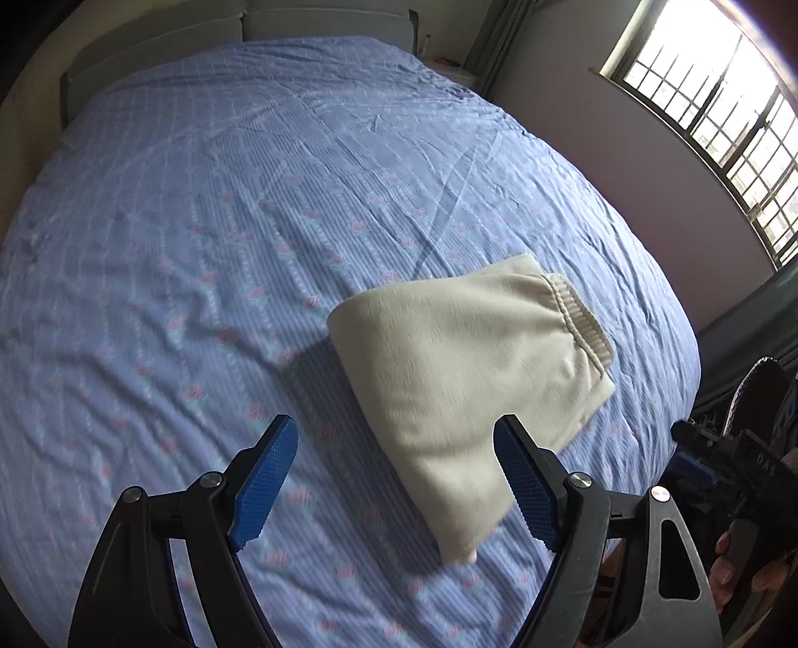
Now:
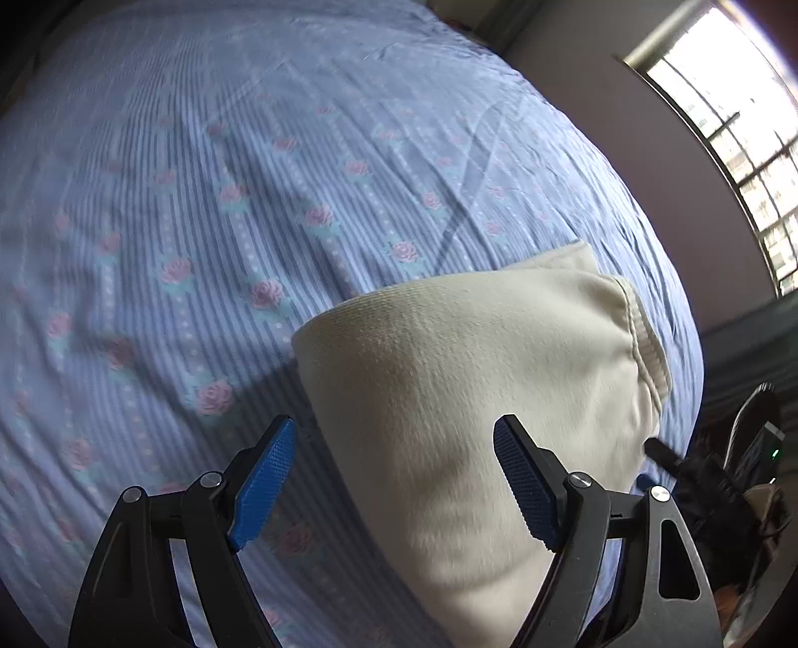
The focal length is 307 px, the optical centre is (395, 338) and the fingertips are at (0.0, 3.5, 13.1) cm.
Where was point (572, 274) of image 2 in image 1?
[497, 275]
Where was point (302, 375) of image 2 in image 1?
[333, 341]
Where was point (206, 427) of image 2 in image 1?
[279, 371]
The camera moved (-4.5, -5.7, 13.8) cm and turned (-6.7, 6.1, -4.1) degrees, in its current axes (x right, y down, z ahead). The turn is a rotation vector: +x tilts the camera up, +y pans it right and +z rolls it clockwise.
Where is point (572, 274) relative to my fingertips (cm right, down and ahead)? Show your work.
Match in image 1: (497, 275)
Lens distortion: too large to triangulate
Depth by eye ≈ 20.0 cm
Right of the camera ≈ 13.4 cm
Down from the camera ≈ -4.8 cm
Offset = (right, down, depth) - fingertips = (13.4, -4.8, 20.0) - (0.0, 3.5, 13.1) = (13.4, -8.3, 6.9) cm
Between the fingers? no
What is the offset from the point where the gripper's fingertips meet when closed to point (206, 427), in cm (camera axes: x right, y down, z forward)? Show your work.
Match in image 1: (279, 371)
Lens distortion: too large to triangulate
Depth by eye ≈ 13.6 cm
Right of the camera ≈ -10.0 cm
Down from the camera ≈ 4.7 cm
Offset = (right, down, depth) - fingertips = (-10.0, 4.7, 13.6) - (0.0, 3.5, 13.1) = (-10.0, 1.2, 0.5) cm
Between the fingers? no
